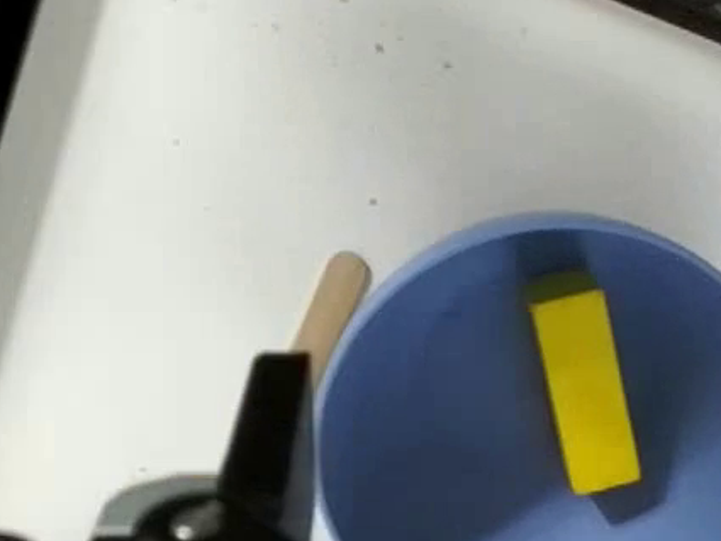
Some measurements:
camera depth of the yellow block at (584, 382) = 465 mm
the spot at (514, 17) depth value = 453 mm
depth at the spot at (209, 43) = 454 mm
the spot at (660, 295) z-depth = 464 mm
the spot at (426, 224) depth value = 477 mm
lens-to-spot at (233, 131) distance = 464 mm
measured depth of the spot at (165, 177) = 470 mm
